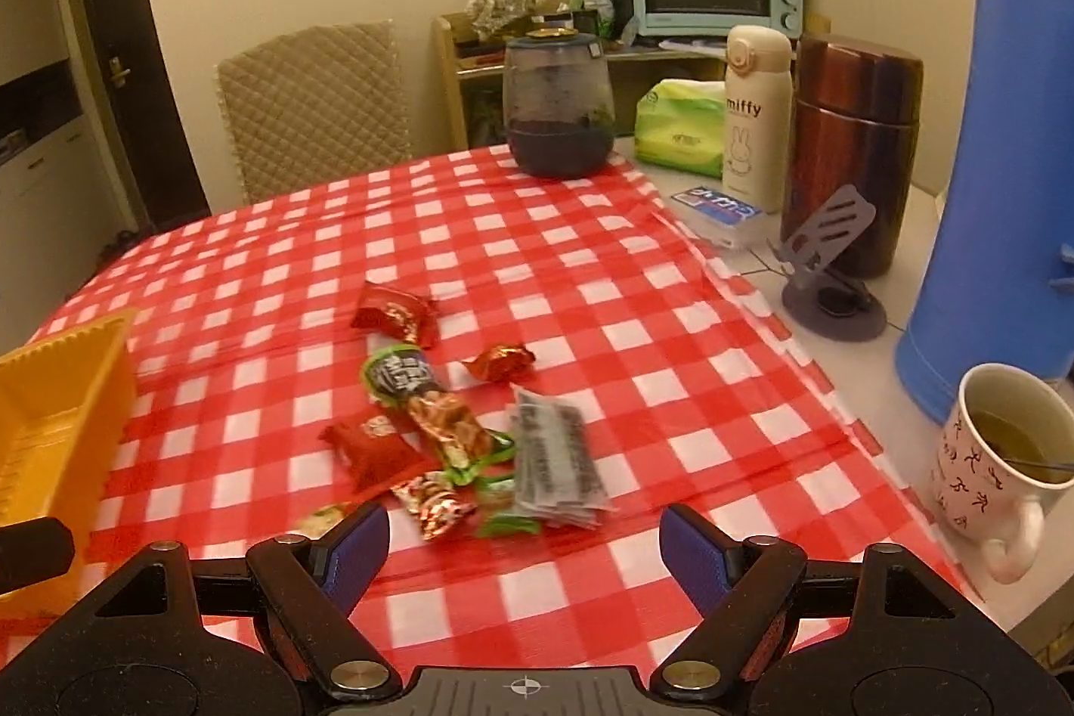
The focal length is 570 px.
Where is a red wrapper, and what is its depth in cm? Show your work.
Pixel: (394, 312)
Edge pixels: (358, 303), (436, 325)
Size in the image = √((436 − 358)² + (325 − 303)²) = 81 px
True size ≈ 5.9 cm
Depth = focal length × true size ÷ size in the image = 570 × 5.9 ÷ 81 = 41.5 cm
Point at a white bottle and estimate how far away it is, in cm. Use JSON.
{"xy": [759, 90], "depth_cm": 43.5}
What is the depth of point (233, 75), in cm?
100.8
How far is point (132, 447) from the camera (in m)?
0.35
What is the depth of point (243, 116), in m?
1.06
